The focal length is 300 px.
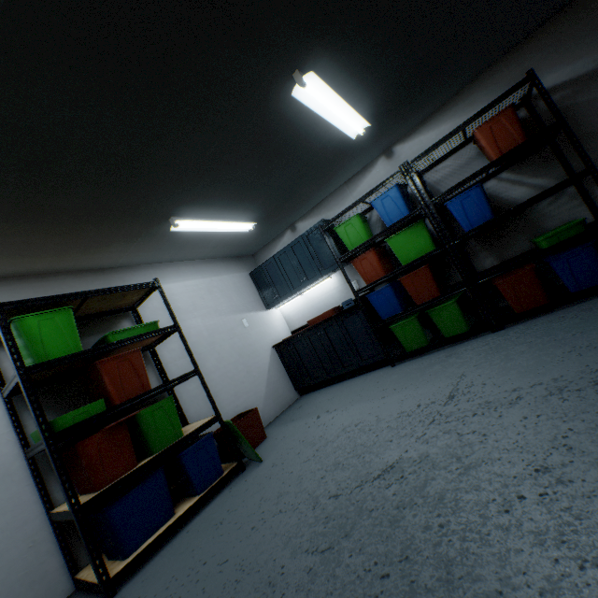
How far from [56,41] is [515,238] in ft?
13.1

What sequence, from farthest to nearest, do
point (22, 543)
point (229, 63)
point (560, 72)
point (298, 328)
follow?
point (298, 328) > point (560, 72) > point (22, 543) > point (229, 63)

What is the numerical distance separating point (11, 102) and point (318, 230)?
3228 millimetres

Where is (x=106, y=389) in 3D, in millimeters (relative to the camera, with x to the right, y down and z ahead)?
(-1486, 698, 2314)

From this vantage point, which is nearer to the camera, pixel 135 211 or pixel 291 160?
pixel 135 211

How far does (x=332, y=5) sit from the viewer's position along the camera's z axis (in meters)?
1.70

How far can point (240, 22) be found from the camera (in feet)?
5.10

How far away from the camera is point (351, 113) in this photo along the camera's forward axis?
2.64m

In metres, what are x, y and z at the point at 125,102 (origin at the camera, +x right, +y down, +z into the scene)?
(-0.96, -1.09, 1.66)

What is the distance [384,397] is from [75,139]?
2.97 meters

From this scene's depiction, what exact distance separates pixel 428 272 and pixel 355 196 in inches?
61.2

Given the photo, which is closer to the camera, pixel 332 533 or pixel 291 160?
pixel 332 533

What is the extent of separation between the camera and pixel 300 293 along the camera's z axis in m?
4.81

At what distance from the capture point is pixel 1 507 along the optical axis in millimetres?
2025

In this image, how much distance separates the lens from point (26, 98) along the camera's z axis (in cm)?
142

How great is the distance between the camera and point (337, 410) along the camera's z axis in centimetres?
308

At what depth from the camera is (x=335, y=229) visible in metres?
3.80

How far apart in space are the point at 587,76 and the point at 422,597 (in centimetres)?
423

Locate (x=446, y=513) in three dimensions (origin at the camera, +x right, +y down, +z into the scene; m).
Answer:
(0.59, 0.86, 1.19)

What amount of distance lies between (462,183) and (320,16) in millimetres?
1992

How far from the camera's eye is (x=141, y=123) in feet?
6.00

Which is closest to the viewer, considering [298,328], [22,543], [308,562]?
[308,562]
